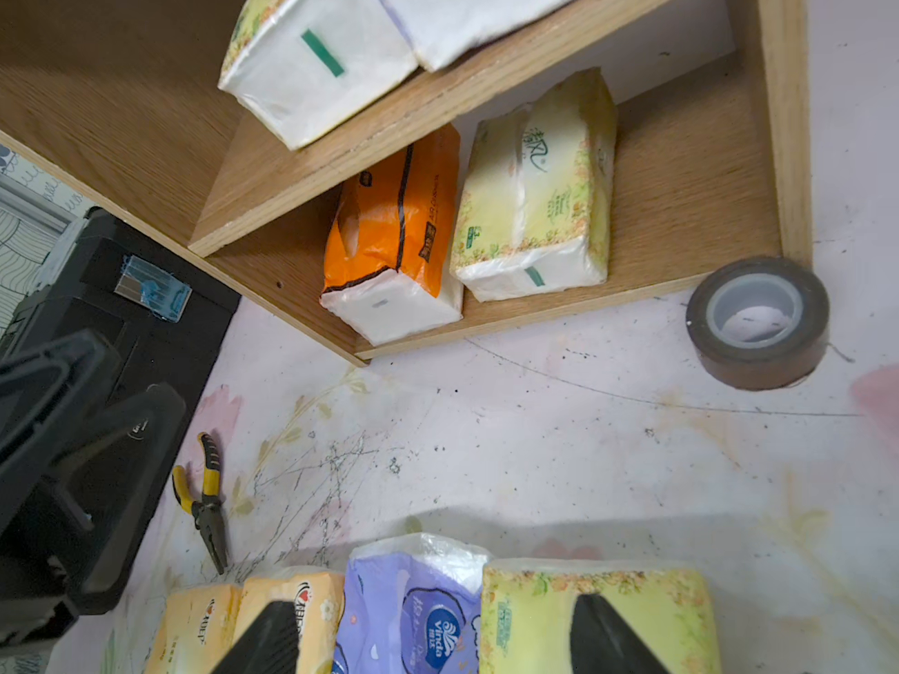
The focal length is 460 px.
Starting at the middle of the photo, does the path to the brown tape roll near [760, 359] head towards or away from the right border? towards
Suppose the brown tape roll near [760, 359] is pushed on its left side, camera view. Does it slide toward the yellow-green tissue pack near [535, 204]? no
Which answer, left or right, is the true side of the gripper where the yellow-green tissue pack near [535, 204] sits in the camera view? right
